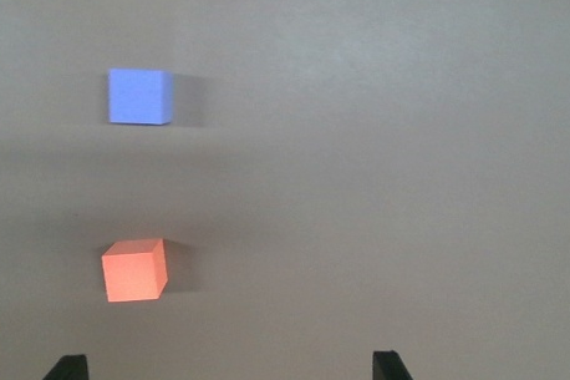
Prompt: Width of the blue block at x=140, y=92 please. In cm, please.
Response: 7.0

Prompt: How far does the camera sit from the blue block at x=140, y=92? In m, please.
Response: 0.543

